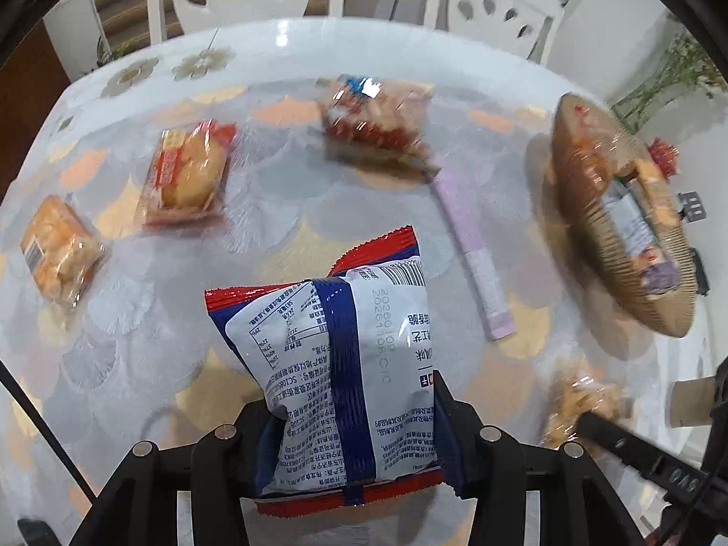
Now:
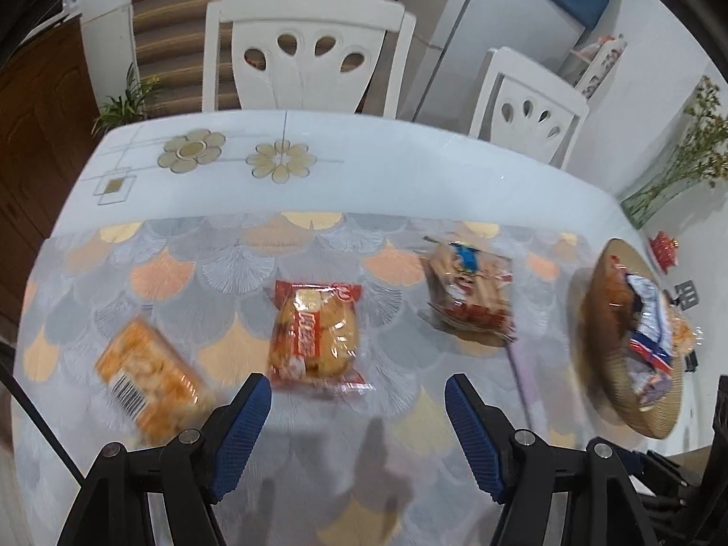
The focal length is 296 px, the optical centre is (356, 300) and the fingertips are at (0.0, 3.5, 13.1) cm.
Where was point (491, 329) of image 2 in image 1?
[392, 153]
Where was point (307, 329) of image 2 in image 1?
[169, 162]
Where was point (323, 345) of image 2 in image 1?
[182, 175]
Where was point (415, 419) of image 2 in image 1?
[292, 251]
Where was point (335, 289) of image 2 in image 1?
[201, 126]
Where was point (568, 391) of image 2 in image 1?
[533, 251]
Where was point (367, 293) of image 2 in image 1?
[249, 135]
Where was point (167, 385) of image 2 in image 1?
[57, 238]
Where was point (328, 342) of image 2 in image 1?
[186, 170]
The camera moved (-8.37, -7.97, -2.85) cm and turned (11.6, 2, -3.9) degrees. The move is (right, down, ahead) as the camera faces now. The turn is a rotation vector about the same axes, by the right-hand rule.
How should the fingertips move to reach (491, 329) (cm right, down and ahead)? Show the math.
In image 1: (392, 153)
Lens distortion: too large to triangulate
Estimated depth: about 21.7 cm
Right of the camera: about 10.7 cm
Down from the camera: about 2.3 cm
Offset = (right, down, depth) - fingertips = (10.7, 2.3, 21.7) - (0.0, 3.5, 13.1) = (10.7, -1.2, 8.6) cm
Between the fingers? no
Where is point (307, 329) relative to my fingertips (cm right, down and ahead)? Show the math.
In image 1: (169, 162)
Lens distortion: too large to triangulate
Estimated depth: about 17.8 cm
Right of the camera = (x - centre x) * depth / focal length = (307 - 356) * 17.8 / 296 = -2.9 cm
Down from the camera = (y - centre y) * depth / focal length = (329 - 300) * 17.8 / 296 = 1.7 cm
Offset = (right, down, depth) - fingertips = (-2.9, 1.7, 17.8) - (0.0, 3.5, 13.1) = (-2.9, -1.8, 4.7) cm
Between the fingers? no
